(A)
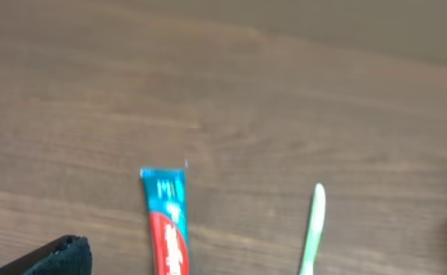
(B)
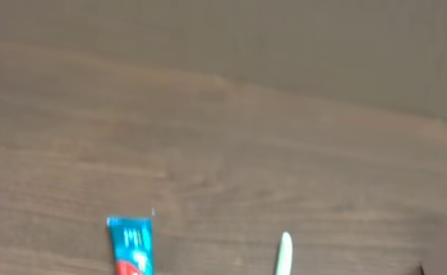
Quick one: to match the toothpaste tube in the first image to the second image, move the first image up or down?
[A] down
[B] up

A

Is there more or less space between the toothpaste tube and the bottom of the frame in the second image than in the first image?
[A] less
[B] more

A

